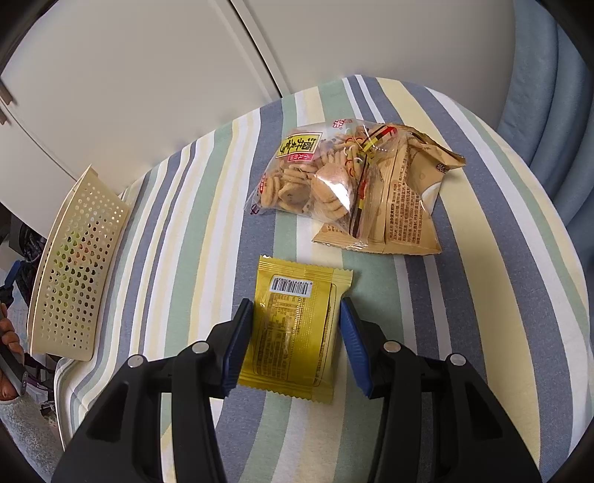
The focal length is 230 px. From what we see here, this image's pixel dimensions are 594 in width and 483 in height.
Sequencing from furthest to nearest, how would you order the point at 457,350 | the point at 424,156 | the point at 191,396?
1. the point at 424,156
2. the point at 457,350
3. the point at 191,396

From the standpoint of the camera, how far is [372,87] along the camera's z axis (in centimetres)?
22.1

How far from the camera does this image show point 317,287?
0.120 metres

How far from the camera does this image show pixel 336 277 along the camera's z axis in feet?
0.404

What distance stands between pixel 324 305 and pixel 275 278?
0.031 m

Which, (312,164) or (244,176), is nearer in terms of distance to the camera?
(312,164)

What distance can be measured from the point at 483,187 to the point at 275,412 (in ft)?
0.707

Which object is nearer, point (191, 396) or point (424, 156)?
point (191, 396)

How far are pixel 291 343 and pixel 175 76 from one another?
0.335 metres

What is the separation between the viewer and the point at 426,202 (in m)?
0.132

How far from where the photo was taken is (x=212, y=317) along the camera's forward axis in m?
0.161

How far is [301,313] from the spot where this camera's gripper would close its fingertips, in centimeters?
1.6

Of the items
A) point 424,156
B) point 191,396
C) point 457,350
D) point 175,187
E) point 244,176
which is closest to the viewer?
point 191,396

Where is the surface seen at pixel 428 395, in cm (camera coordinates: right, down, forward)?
(7.2, 8.2, 8.8)

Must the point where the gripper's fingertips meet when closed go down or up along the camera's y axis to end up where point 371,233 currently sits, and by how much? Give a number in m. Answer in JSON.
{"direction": "up", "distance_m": 0.043}

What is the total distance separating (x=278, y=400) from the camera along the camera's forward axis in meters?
0.115

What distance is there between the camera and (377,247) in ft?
0.420

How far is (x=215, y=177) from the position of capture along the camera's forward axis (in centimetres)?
24.2

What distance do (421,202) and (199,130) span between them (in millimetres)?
322

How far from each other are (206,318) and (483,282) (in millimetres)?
198

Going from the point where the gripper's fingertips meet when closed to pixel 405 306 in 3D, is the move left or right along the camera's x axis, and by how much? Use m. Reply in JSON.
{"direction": "right", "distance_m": 0.062}

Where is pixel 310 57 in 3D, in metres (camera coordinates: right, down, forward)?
(0.018, -0.237, 0.217)

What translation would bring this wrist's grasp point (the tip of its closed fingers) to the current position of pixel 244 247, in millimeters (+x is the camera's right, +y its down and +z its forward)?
(-42, -34, 51)

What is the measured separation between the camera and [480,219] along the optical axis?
0.121 meters

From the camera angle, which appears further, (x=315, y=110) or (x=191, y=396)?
(x=315, y=110)

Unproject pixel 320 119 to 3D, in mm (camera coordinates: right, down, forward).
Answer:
(27, -138, 225)

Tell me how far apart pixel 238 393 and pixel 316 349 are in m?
0.070
